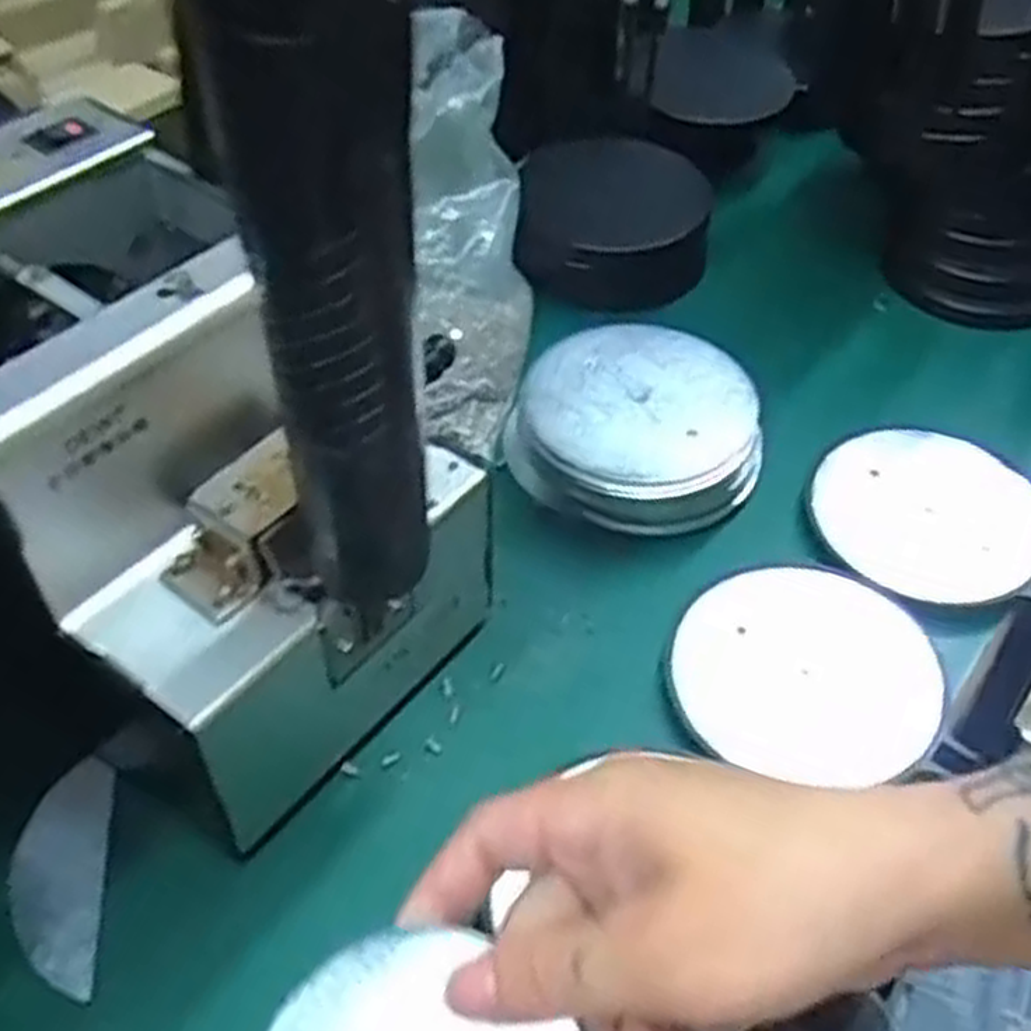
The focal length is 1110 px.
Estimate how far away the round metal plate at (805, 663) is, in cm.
40.8
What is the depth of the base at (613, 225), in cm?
56.1
